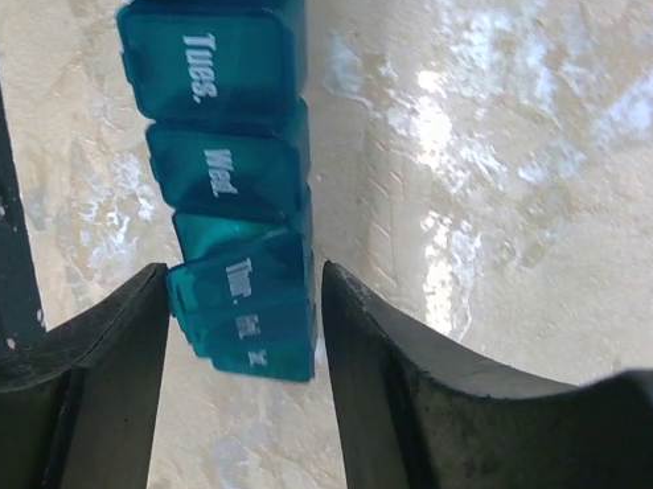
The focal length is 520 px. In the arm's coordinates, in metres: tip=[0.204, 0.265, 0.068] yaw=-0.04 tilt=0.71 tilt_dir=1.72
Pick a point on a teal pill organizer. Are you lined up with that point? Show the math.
Teal pill organizer: pixel (212, 68)
Where the gripper would land if it went straight down: (246, 274)
Offset right in the image ≈ -0.003 m
Offset up in the image ≈ 0.055 m
Image right, in the arm's axes = (cos(yaw), sin(yaw)) = (cos(-0.04), sin(-0.04)) = (0.999, -0.040)
Image up, in the arm's axes = (-sin(yaw), cos(yaw)) = (0.040, 0.999)
Move = offset right × image right + offset up × image up = -0.003 × (0.999, -0.040) + 0.055 × (0.040, 0.999) = (-0.001, 0.055) m
New position = tip + move = (0.204, 0.265) + (-0.001, 0.055) = (0.203, 0.320) m
Distance to move = √((-0.001)² + 0.055²) = 0.055 m
Lined up (within 0.02 m)? 0.055 ≥ 0.02, so no
